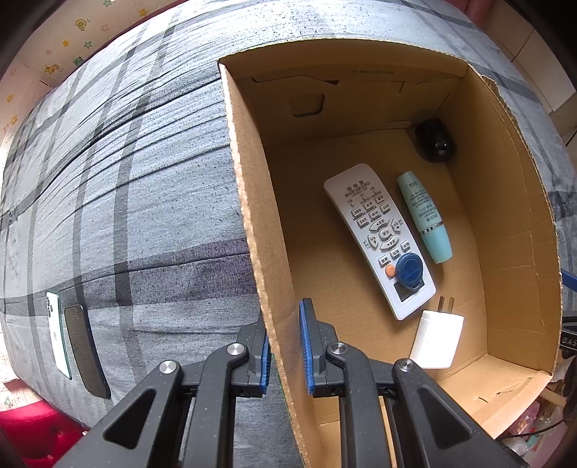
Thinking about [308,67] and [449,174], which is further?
[449,174]

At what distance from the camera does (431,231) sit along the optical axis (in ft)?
0.530

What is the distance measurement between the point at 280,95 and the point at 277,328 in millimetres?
157

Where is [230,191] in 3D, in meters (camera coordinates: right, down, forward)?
(-0.054, -0.058, 0.213)

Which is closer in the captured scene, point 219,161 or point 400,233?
point 400,233

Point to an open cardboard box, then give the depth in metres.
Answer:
[249,216], 0.084 metres

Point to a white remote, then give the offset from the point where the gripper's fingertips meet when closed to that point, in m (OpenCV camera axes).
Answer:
(379, 238), offset (0.077, -0.043, 0.038)

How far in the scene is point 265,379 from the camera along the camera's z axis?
6.9 cm

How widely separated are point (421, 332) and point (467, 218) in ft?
0.433

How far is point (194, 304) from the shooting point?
0.660ft

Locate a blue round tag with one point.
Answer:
(408, 270)

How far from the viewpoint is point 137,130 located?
0.813ft

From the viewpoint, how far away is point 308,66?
0.370ft

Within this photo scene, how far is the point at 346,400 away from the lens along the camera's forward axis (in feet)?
0.182

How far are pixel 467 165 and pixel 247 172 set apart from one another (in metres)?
0.219

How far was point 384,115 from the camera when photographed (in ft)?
0.572

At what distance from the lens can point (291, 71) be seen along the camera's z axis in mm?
116

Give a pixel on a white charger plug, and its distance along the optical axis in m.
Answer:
[436, 340], 0.146 m

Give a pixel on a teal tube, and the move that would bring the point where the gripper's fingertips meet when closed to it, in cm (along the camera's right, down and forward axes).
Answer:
(426, 220), offset (12.3, -6.0, 3.2)

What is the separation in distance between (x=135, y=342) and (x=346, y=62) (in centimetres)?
34.0

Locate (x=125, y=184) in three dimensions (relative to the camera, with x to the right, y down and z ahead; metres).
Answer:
(-0.214, -0.087, 0.234)

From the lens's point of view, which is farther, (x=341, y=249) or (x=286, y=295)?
(x=341, y=249)
